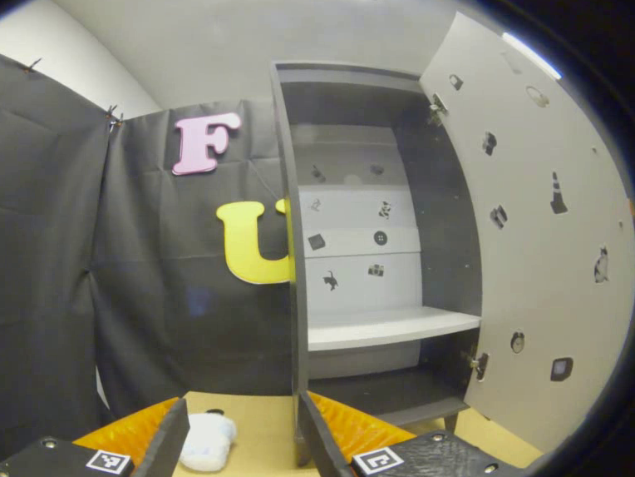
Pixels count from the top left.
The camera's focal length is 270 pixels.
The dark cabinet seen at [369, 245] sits 0.784 metres from the camera.
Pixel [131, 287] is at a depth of 0.825 metres.
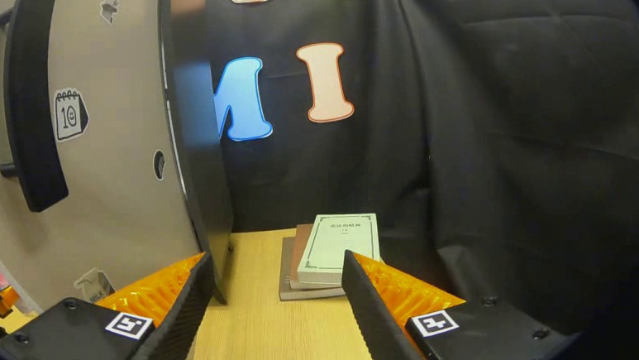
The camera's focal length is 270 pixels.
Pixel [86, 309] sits 0.057 metres from the camera.
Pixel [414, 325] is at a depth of 0.077 metres.
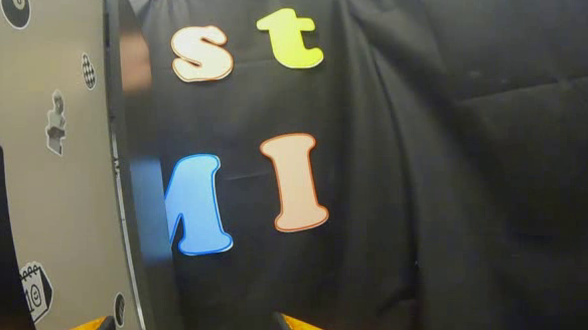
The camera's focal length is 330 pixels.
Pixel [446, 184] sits 0.787 metres from the camera.
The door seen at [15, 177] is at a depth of 0.129 metres.
